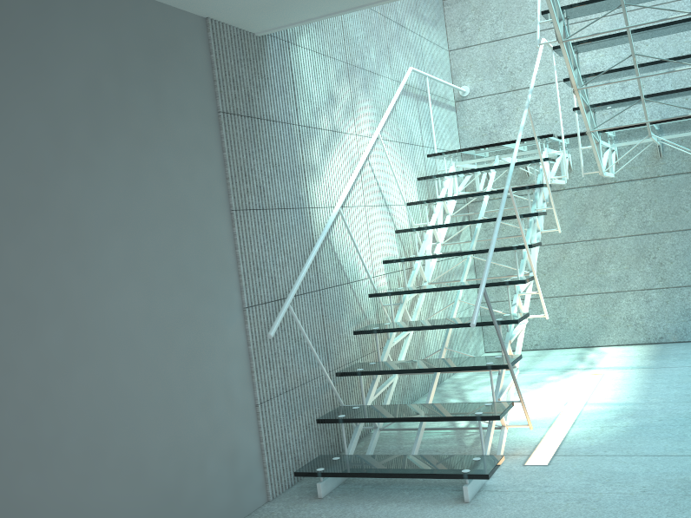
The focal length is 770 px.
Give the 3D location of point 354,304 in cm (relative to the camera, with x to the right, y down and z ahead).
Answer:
(5, 24, 410)

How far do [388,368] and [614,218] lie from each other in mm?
2860

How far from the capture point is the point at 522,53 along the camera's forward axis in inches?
229

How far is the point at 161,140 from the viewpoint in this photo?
283 cm

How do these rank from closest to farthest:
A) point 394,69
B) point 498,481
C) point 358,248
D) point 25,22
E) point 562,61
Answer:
point 25,22, point 498,481, point 358,248, point 394,69, point 562,61

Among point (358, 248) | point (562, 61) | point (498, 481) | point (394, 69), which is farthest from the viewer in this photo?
point (562, 61)

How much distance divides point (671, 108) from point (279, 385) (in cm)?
368

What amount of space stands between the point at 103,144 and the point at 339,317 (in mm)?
1696

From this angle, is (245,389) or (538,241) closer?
(245,389)

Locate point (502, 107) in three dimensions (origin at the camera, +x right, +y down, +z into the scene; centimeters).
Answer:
(121, -118, 591)

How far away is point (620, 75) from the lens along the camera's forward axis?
4.41 m

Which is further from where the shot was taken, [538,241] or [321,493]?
[538,241]

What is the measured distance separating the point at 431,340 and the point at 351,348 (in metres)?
1.20

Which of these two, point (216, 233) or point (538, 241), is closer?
point (216, 233)

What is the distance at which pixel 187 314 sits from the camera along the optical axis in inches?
113

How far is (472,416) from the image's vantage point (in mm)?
3078

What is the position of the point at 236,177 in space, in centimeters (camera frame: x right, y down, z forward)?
(-45, -34, 321)

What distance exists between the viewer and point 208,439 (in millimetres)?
2899

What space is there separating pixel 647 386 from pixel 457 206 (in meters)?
2.12

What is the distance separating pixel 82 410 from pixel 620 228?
4344 millimetres

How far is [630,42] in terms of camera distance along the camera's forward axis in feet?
13.1

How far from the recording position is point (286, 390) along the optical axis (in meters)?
3.40

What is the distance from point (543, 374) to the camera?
5.00m
